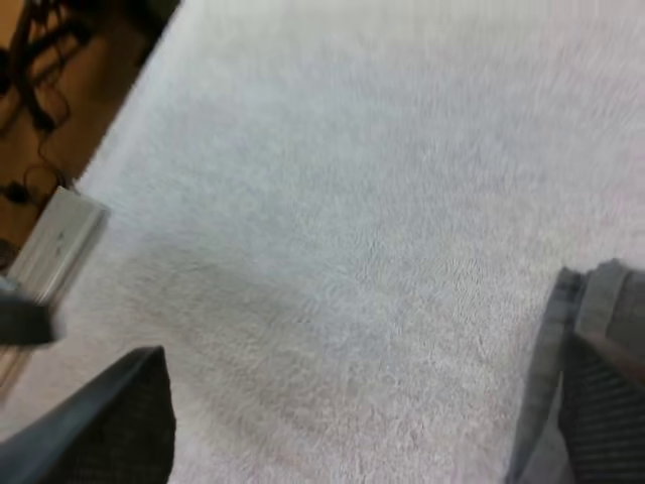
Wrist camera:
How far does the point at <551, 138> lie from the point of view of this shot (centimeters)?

42.4 centimeters

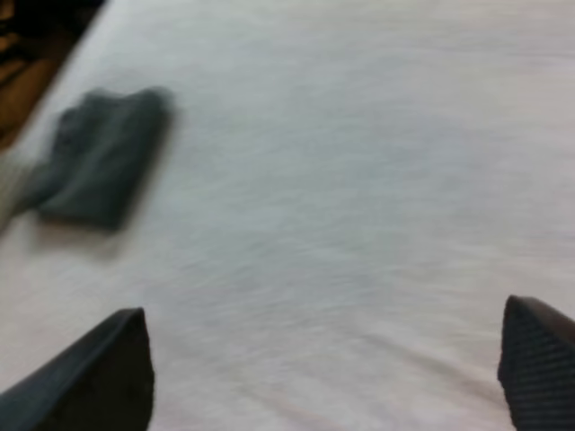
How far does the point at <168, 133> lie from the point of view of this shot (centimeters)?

56.2 centimeters

